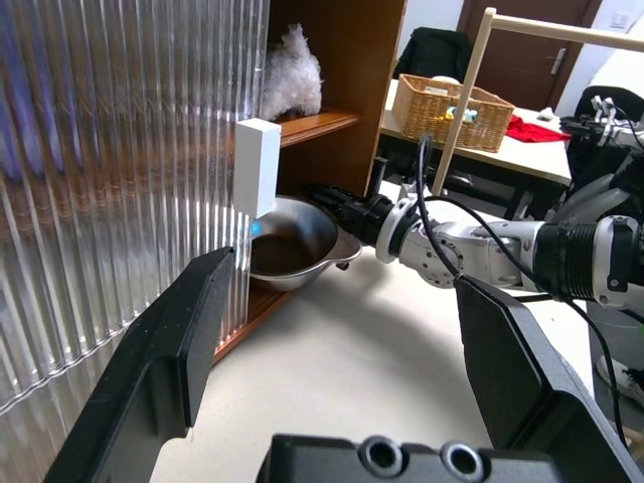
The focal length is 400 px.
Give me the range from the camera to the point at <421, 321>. That's 0.386 m.
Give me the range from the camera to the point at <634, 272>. That's 0.265 m.
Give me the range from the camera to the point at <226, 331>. That's 0.316 m.
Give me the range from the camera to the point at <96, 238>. That's 0.164 m.
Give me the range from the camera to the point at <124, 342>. That's 0.070 m.
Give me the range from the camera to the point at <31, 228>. That's 0.138 m.
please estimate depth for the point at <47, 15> Close to 0.118 m.
